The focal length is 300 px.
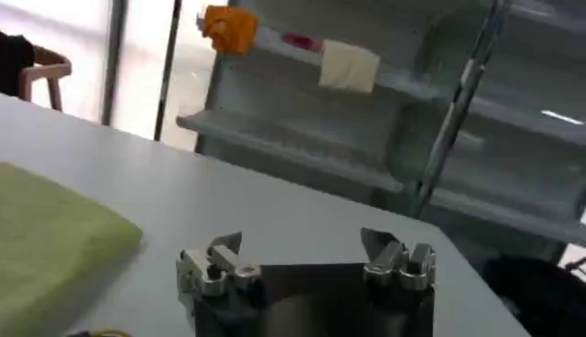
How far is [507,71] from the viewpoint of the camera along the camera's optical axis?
134.2 centimetres

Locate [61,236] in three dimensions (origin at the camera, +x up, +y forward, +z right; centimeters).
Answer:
(-5.8, 28.2, -22.1)

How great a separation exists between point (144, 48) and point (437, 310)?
191.6 cm

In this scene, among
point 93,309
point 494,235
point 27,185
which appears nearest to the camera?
point 93,309

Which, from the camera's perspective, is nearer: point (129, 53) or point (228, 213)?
point (228, 213)

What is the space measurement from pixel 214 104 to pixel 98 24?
35.93 inches

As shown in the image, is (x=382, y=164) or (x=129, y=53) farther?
(x=129, y=53)

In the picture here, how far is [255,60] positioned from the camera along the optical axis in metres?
1.434

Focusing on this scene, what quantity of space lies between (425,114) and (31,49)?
2.026 meters

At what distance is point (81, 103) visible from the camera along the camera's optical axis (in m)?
1.853

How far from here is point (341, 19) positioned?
4.525ft

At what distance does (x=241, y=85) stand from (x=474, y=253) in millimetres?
1459

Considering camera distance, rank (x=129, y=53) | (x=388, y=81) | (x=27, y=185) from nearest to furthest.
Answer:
(x=27, y=185), (x=388, y=81), (x=129, y=53)

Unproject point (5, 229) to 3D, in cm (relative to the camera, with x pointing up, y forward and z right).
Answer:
(-5.0, 27.4, -26.6)

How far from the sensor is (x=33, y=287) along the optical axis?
225 mm

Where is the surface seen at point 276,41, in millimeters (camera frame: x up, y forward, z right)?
(475, 1085, -70)

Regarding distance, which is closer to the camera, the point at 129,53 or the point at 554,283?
the point at 554,283

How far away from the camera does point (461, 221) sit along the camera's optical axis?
4.913 feet

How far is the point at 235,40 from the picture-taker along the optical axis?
1058mm

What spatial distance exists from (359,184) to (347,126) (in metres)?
0.295

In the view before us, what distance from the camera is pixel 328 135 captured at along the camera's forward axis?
1.510m

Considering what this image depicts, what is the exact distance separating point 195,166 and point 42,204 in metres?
0.264

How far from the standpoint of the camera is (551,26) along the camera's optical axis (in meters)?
1.068
